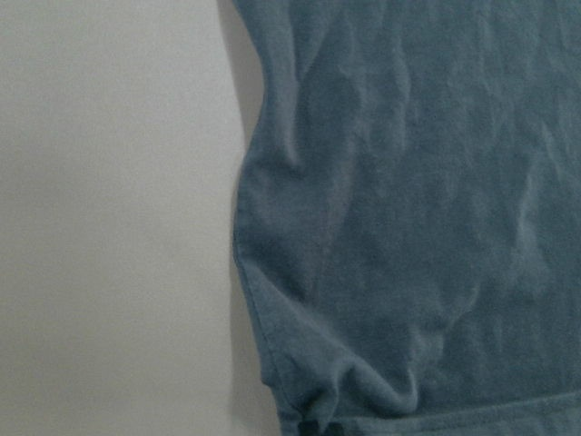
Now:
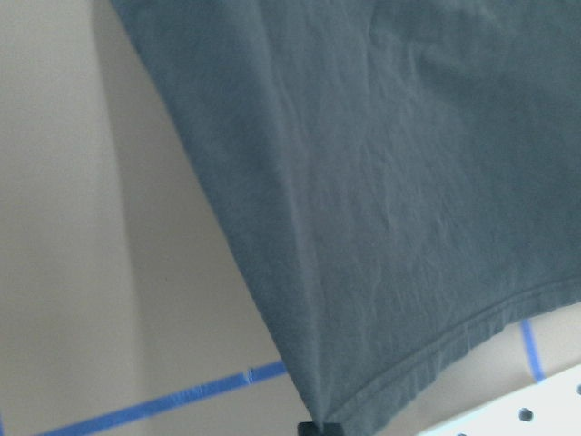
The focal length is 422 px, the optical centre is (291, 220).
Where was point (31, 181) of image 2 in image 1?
[71, 123]
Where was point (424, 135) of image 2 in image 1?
out of view
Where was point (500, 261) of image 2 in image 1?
out of view
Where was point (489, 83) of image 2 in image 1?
out of view
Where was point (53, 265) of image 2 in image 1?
[86, 252]
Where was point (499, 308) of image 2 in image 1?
out of view
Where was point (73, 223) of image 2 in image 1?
[123, 192]
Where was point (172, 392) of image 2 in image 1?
out of view
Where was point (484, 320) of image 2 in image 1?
out of view
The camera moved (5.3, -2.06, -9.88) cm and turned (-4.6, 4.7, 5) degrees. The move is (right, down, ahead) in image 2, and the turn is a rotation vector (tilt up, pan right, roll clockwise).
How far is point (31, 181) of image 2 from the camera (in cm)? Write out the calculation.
Match in image 1: (71, 123)
Lens distortion: small
Corrected for the turn = (71, 123) rotated by (4.6, -4.7, -5) degrees = (10, 104)
Parallax in y = 104 - 181 = -77 px
Pixels from centre = 104 - 220 = -116 px
Depth = (focal length * move down - pixels from centre * move ahead) / parallax = (422 * (-2.06) - (-116) * (-9.88)) / (-77) = (-869.32 - 1146.08) / (-77) = -2015.4 / (-77) = 26.2 cm
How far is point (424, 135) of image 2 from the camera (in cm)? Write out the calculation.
Match in image 1: out of view, so can't triangulate
Estimated depth ≈ 31.3 cm
